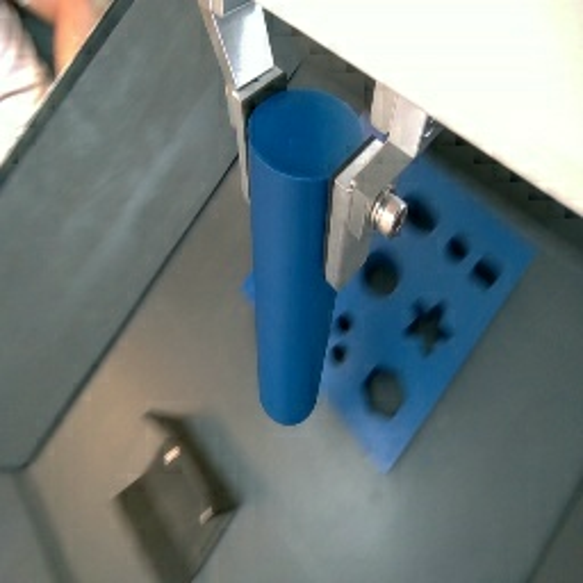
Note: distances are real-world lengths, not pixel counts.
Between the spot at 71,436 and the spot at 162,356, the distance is 167 mm.
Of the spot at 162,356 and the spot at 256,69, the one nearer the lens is the spot at 256,69.
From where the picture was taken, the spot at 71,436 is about 520 mm away.
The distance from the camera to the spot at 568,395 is 362 mm.
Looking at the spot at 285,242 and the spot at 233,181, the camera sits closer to the spot at 285,242.
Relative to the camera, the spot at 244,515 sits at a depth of 425 mm.
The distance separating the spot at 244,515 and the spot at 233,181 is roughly 351 mm.
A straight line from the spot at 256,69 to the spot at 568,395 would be 405 mm long.
